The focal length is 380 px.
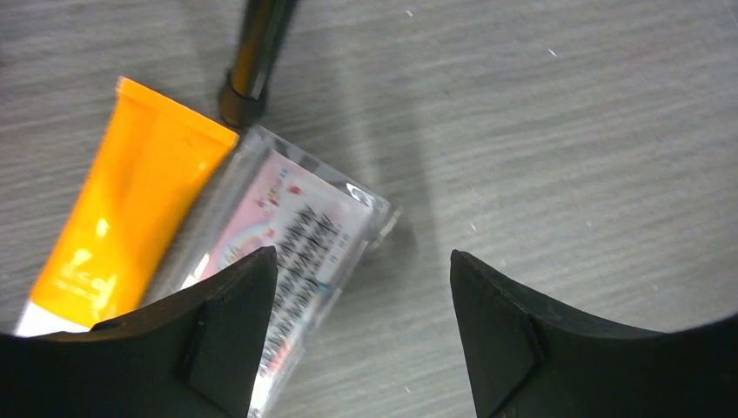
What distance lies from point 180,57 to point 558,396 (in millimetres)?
167

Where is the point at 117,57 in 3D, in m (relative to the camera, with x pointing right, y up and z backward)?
(-0.099, 0.061, -0.147)

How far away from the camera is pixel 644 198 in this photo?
0.19 m

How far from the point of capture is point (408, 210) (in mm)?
172

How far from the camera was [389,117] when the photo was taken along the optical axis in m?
0.17

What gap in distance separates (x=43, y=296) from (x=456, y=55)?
7.46 inches

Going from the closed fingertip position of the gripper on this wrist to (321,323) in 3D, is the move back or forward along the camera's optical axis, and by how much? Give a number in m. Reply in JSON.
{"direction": "forward", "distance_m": 0.023}

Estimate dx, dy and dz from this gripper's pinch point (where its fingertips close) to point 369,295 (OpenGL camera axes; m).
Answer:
(0.003, -0.021, -0.024)

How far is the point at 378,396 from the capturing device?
18.1 cm

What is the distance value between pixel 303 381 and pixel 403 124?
4.97 inches

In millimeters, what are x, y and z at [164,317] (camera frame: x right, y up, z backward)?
(-42, -22, -77)

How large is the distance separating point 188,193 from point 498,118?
0.14 m

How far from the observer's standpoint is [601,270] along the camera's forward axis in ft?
0.62

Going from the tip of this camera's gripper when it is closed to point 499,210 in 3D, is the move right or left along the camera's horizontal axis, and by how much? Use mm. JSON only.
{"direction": "right", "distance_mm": 64}

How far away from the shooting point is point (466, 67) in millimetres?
167

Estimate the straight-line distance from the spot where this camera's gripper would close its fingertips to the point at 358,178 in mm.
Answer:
37

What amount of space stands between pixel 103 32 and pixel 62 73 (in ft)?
0.07

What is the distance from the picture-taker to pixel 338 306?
172 millimetres

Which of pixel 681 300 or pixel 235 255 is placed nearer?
pixel 235 255

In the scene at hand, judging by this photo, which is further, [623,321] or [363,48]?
[623,321]

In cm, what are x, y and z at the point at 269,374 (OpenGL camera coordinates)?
(-4.5, -7.4, -17.1)

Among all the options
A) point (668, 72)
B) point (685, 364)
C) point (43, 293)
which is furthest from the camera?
point (668, 72)

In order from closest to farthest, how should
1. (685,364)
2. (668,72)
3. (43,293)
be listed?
1. (685,364)
2. (43,293)
3. (668,72)

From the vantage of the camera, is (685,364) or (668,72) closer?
(685,364)

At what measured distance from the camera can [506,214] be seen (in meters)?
0.18

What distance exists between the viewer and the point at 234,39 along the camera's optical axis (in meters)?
0.15

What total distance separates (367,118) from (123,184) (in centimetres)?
9.9
